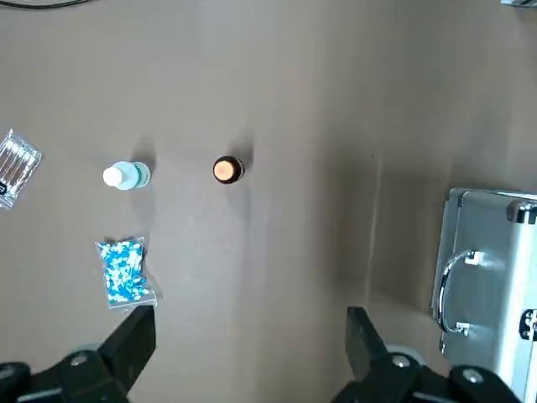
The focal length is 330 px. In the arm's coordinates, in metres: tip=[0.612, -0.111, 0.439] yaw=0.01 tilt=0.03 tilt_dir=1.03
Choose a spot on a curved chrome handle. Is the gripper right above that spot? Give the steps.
Curved chrome handle: at (461, 327)
Going straight down, the gripper lands at: (265, 209)
Error right in the picture: about 0.256 m
Error up in the picture: about -0.135 m
Picture right, in the arm's axes = (cos(yaw), sin(yaw)) = (cos(0.01), sin(0.01)) = (1.000, 0.010)
Picture up, in the arm's axes = (-sin(yaw), cos(yaw)) = (-0.010, 1.000)
Move = error right * picture right + error up * picture up = 0.256 * (1.000, 0.010) + (-0.135) * (-0.010, 1.000) = (0.257, -0.132) m
Goal = tip + move = (0.612, -0.111) + (0.257, -0.132) = (0.869, -0.243) m
Length of the move = sqrt(0.257^2 + (-0.132)^2) = 0.289 m
Lined up (within 0.02 m)? 0.289 >= 0.02, so no
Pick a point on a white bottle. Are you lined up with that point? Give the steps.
White bottle: at (126, 175)
Going straight down, the gripper lands at: (265, 209)
Error right in the picture: about -0.216 m
Error up in the picture: about 0.063 m
Picture right, in the arm's axes = (cos(yaw), sin(yaw)) = (cos(0.01), sin(0.01)) = (1.000, 0.010)
Picture up, in the arm's axes = (-sin(yaw), cos(yaw)) = (-0.010, 1.000)
Move = error right * picture right + error up * picture up = -0.216 * (1.000, 0.010) + 0.063 * (-0.010, 1.000) = (-0.217, 0.061) m
Goal = tip + move = (0.612, -0.111) + (-0.217, 0.061) = (0.395, -0.050) m
Length of the move = sqrt((-0.217)^2 + 0.061^2) = 0.225 m
Lined up (within 0.02 m)? 0.225 >= 0.02, so no
